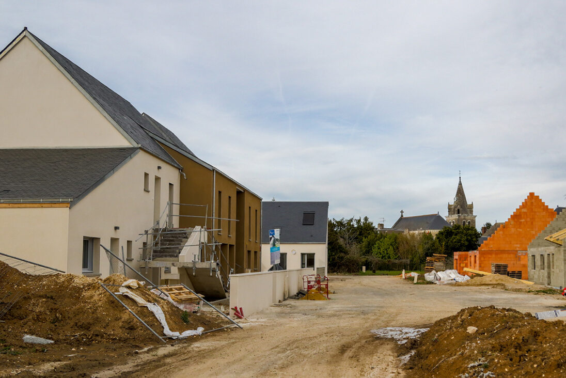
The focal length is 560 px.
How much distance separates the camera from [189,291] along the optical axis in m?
16.9

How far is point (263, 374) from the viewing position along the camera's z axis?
8.23m

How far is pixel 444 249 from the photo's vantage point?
227 feet

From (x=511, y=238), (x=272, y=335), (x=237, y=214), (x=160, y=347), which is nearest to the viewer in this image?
(x=160, y=347)

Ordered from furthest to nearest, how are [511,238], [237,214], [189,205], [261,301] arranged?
[511,238] → [237,214] → [189,205] → [261,301]

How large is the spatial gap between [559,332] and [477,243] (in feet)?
224

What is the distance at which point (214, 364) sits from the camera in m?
8.92

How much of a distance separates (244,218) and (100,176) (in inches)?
700

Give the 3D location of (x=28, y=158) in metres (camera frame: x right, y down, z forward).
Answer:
(-8.45, -1.02, 18.72)

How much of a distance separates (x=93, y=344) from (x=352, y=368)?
5.05 meters

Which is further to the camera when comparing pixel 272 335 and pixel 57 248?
pixel 57 248

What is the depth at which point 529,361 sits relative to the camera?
264 inches

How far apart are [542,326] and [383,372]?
2.36 metres

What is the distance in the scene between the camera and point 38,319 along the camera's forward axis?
1130 cm

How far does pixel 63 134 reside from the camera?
65.2ft

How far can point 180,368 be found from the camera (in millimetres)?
8602

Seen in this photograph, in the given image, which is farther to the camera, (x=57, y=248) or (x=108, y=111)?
(x=108, y=111)

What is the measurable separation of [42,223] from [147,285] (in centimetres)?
521

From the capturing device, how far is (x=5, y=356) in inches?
349

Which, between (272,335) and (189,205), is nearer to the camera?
(272,335)

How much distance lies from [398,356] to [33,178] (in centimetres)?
1197

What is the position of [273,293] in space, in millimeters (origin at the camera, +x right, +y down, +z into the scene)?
(-331, 3811, 20672)

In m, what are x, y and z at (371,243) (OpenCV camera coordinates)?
(11.62, 7.19, 74.50)
